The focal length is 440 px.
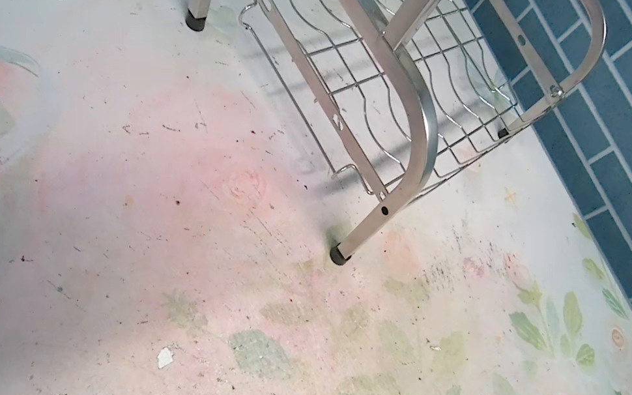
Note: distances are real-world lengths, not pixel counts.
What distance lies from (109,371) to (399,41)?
24.4 cm

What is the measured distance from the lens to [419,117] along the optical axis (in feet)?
0.831

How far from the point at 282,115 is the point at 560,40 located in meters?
0.433

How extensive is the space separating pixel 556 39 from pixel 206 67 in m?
0.483

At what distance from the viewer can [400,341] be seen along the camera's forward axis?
0.354 m

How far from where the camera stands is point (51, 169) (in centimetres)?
29.2

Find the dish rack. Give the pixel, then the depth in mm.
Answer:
[417, 124], 255 mm

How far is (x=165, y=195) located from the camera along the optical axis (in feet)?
1.045

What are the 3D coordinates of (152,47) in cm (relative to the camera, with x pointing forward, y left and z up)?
(36.8, 12.9, 10.8)

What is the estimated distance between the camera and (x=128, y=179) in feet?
1.022

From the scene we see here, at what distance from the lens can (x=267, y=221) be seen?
347 millimetres

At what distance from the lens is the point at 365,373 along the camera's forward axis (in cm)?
32.8

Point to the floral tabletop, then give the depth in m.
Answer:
(186, 313), 0.289 m

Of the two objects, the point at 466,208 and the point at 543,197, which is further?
the point at 543,197

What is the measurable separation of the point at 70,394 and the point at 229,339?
97 millimetres

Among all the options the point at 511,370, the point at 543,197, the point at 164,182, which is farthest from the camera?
the point at 543,197

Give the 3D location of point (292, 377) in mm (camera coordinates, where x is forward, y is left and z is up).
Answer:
(301, 17, -122)

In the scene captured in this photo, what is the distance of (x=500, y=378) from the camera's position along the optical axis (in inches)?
15.20
